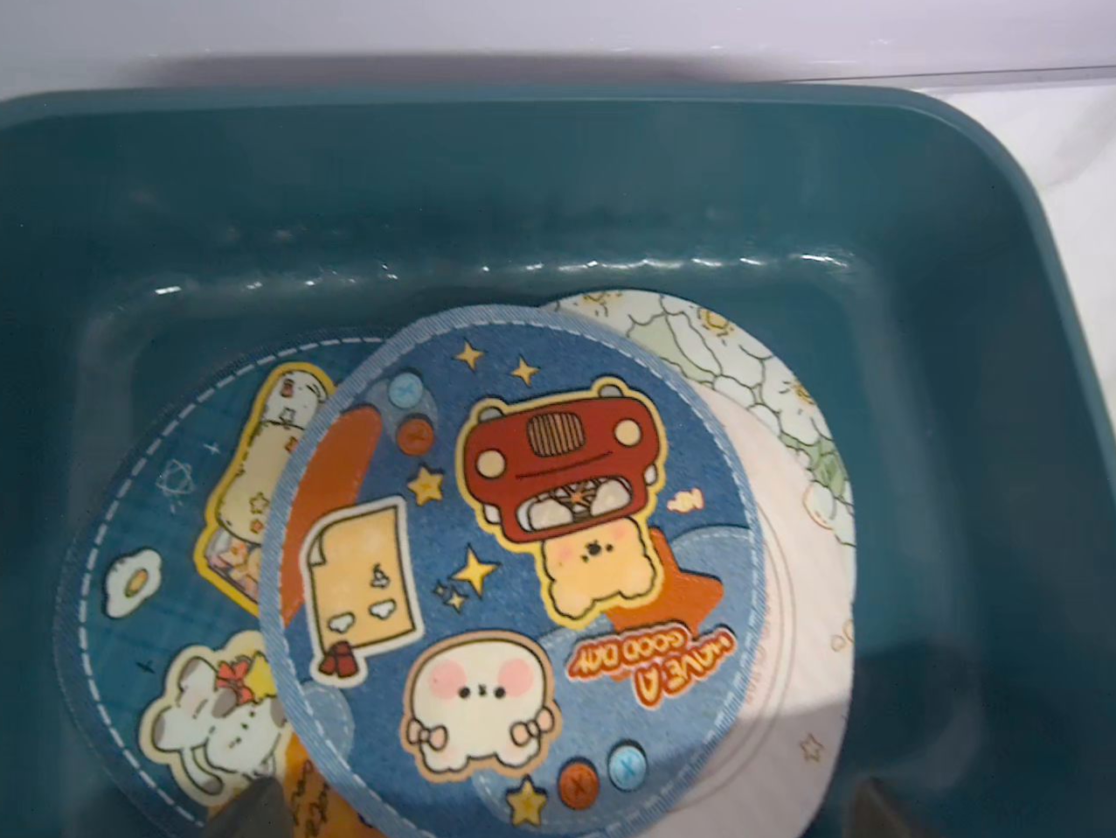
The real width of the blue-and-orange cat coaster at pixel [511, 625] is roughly seventeen centimetres.
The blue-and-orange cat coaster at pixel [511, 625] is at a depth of twenty centimetres.
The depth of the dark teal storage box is nineteen centimetres.
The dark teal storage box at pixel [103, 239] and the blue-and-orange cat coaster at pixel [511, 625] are eighteen centimetres apart.
